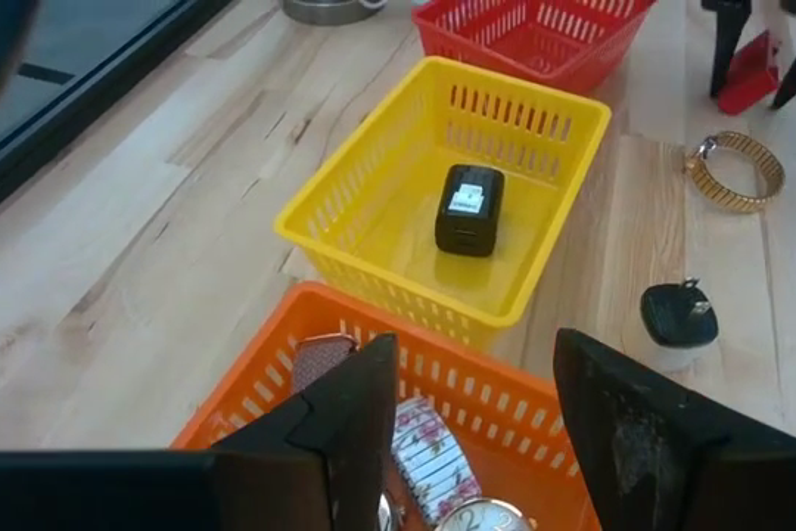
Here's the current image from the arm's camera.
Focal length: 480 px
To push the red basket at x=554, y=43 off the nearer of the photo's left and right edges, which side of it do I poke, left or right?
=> Left
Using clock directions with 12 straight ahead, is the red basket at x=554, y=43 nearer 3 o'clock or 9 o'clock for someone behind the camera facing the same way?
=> 3 o'clock
